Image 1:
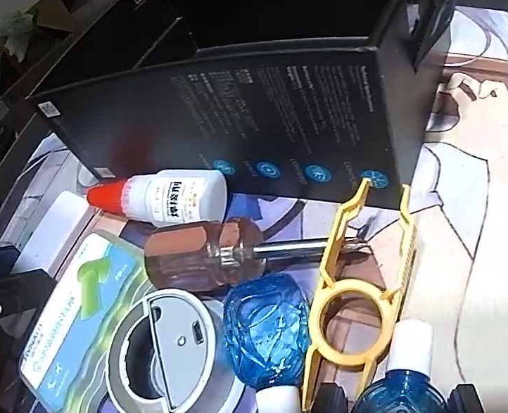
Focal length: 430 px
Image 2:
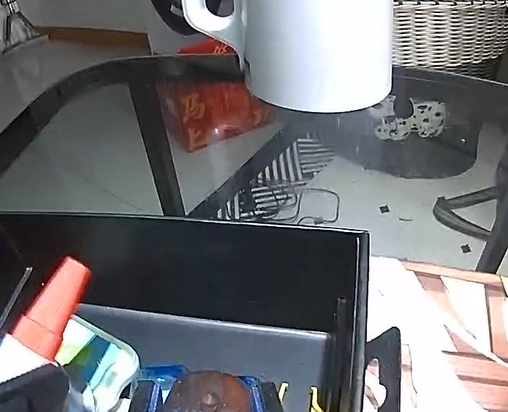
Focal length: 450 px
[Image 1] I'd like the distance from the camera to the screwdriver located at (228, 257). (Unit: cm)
The screwdriver located at (228, 257) sits 14.8 centimeters from the camera.
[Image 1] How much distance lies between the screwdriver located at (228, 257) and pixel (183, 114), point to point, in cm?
As the crow flies, the screwdriver located at (228, 257) to pixel (183, 114) is 5.7 centimeters.
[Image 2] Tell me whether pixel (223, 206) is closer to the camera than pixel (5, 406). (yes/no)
no
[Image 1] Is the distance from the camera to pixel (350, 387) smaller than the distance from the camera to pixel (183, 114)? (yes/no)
yes
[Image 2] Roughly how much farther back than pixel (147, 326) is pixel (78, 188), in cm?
The depth of pixel (78, 188) minus the depth of pixel (147, 326) comes out to 12.6 centimeters.
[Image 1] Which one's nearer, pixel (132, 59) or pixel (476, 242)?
Comparing how far pixel (132, 59) and pixel (476, 242) are from the camera, the nearer is pixel (476, 242).
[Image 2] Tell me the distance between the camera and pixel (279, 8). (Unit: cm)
Looking through the camera, pixel (279, 8) is about 34.8 centimeters away.
